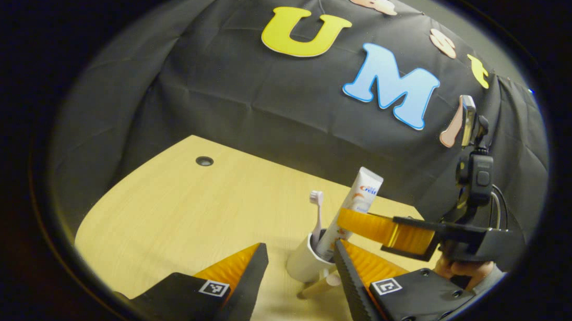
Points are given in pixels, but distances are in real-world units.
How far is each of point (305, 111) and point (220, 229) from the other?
0.559 m

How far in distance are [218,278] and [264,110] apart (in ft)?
2.198

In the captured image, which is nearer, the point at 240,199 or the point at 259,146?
the point at 240,199

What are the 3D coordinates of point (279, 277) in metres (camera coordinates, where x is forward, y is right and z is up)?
(0.235, -0.015, -0.242)

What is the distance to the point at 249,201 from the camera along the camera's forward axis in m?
0.410

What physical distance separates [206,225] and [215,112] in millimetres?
583

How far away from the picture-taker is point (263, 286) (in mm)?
207

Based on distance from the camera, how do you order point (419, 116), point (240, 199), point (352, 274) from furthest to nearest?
point (419, 116)
point (240, 199)
point (352, 274)

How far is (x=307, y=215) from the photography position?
43.3 cm

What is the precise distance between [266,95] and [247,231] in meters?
0.568

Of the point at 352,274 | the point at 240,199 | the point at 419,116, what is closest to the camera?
the point at 352,274

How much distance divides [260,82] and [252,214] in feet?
1.842

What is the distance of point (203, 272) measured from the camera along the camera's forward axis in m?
0.078

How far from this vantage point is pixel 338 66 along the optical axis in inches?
21.64

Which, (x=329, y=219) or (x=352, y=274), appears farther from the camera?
(x=329, y=219)

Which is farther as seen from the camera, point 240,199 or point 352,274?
point 240,199

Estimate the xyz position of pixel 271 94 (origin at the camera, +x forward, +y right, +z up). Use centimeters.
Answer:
(62.9, -6.3, 30.7)

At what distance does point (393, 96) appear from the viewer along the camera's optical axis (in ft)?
1.829

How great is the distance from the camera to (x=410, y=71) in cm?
48.7

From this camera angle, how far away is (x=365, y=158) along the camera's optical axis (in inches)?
27.21

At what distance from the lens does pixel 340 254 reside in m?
0.110

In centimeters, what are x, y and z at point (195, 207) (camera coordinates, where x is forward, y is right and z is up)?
(32.0, -20.4, -11.6)

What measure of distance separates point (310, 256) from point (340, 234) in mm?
64
